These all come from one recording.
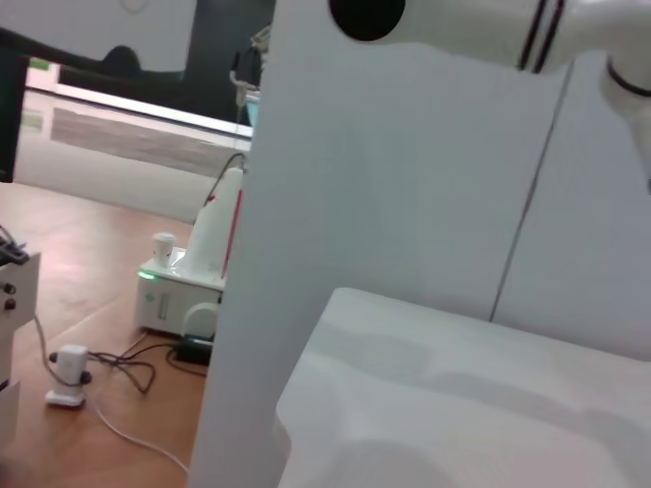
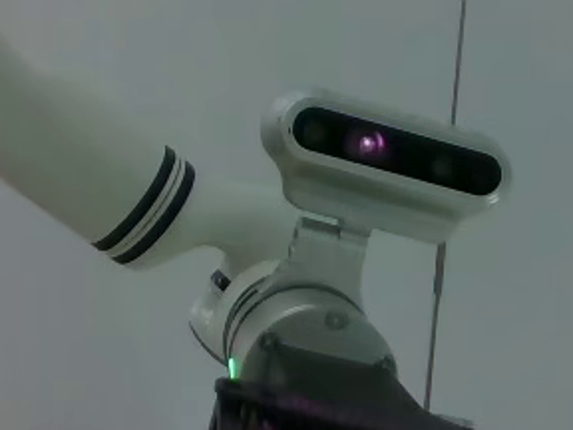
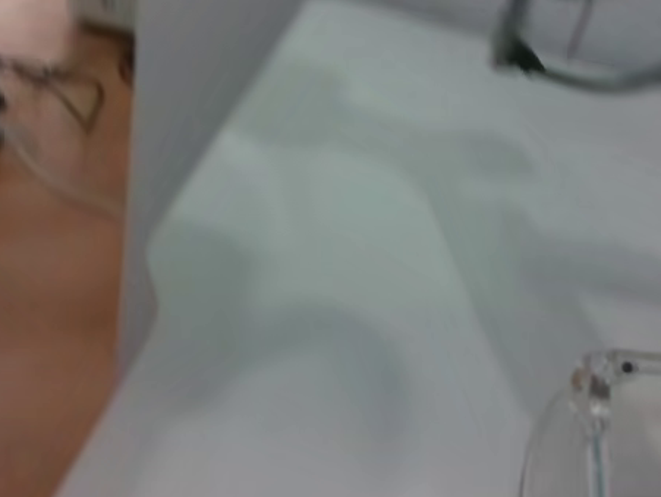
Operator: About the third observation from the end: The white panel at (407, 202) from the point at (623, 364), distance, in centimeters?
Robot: 34.7 cm.
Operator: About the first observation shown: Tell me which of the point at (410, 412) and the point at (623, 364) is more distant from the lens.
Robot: The point at (623, 364).
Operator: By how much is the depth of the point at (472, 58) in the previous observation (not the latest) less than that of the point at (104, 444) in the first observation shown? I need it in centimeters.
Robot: 87.2 cm.
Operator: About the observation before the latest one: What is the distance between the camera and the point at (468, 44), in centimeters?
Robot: 82.3 cm.
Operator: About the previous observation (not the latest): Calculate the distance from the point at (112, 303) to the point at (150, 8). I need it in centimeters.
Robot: 20.5 cm.
